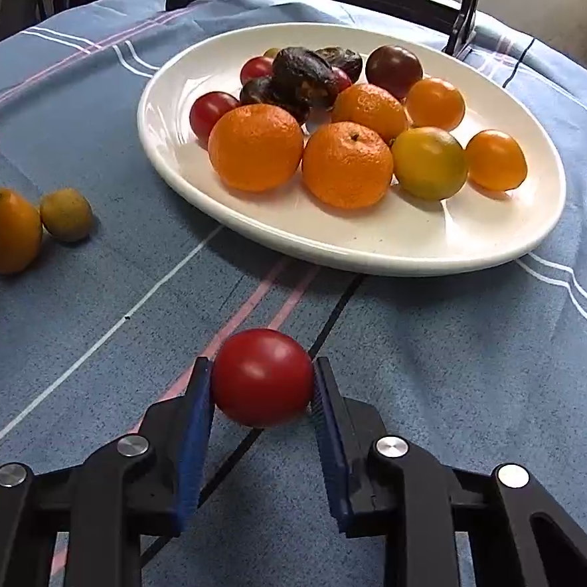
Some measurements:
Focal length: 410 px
**Question:** If the round orange fruit located at x=369, y=106 and the tomato located at x=262, y=372 were towed in a line straight toward the camera, would the tomato located at x=262, y=372 be in front?
**Answer:** Yes.

**Question:** If the camera's view of one object were obstructed by the other after lining them up, which would be getting obstructed, the tomato located at x=262, y=372 or the round orange fruit located at x=369, y=106?
**Answer:** The round orange fruit.

**Question:** If the round orange fruit located at x=369, y=106 is going to bump into the tomato located at x=262, y=372 by moving sideways, it has to move which way in the picture, right or left?
**Answer:** Left.

